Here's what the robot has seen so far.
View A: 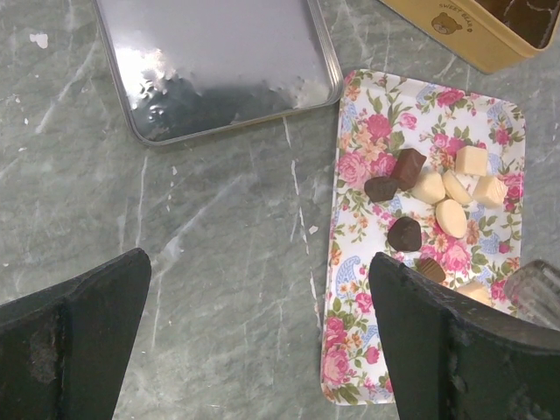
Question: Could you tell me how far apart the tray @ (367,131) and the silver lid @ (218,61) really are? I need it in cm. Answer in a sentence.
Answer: The straight-line distance between the tray @ (367,131) and the silver lid @ (218,61) is 14.7 cm.

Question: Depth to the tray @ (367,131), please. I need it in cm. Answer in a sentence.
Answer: Seen from the camera, the tray @ (367,131) lies at a depth of 35.4 cm.

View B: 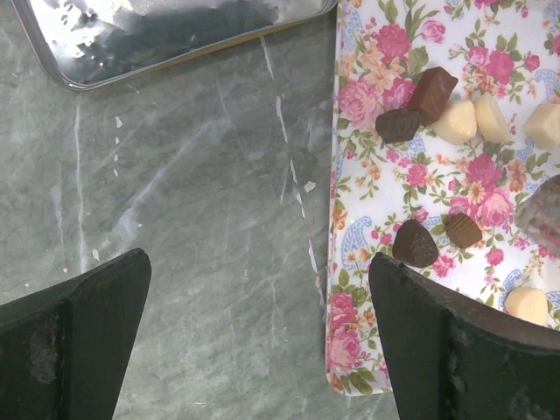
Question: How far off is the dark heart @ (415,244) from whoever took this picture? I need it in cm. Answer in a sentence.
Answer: In this image, the depth of the dark heart @ (415,244) is roughly 27.0 cm.

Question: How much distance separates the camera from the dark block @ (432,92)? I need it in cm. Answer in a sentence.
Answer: The dark block @ (432,92) appears at a camera distance of 25.9 cm.

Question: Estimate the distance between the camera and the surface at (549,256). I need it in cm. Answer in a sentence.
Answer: The range from the camera to the surface at (549,256) is 31.9 cm.

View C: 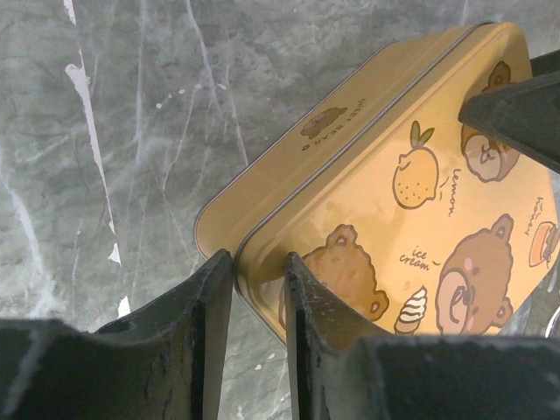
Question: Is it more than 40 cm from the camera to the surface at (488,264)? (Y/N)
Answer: N

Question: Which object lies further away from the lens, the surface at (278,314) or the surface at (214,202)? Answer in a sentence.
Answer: Between the surface at (214,202) and the surface at (278,314), the one that lies farther from the camera is the surface at (214,202).

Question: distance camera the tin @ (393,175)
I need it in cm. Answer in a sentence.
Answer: Measured from the camera, the tin @ (393,175) is 16.4 cm away.

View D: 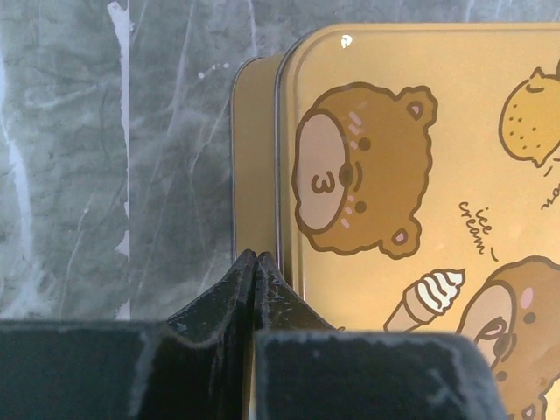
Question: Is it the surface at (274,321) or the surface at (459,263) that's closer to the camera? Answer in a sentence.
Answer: The nearer to the camera, of the surface at (274,321) and the surface at (459,263), is the surface at (274,321).

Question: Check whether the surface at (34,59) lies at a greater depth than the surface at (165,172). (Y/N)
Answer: N

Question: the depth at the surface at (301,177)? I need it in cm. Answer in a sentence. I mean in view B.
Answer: The surface at (301,177) lies at roughly 26.1 cm from the camera.

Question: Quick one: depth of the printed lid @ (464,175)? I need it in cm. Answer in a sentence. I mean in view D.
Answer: Relative to the camera, the printed lid @ (464,175) sits at a depth of 14.1 cm.

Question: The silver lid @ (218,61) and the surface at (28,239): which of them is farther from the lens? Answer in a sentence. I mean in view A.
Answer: Between the silver lid @ (218,61) and the surface at (28,239), the object deeper in the scene is the silver lid @ (218,61).

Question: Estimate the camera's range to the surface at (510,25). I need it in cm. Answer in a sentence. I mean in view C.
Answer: The camera is separated from the surface at (510,25) by 17.3 cm.

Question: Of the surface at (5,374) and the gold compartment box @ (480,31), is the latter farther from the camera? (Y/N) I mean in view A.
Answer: Y

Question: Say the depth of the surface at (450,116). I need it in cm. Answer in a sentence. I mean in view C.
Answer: The surface at (450,116) is at a depth of 17.1 cm.

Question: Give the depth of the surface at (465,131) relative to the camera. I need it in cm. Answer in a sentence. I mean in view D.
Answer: The camera is separated from the surface at (465,131) by 13.7 cm.

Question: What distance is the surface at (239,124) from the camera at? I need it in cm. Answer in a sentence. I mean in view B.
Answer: The surface at (239,124) has a depth from the camera of 24.6 cm.

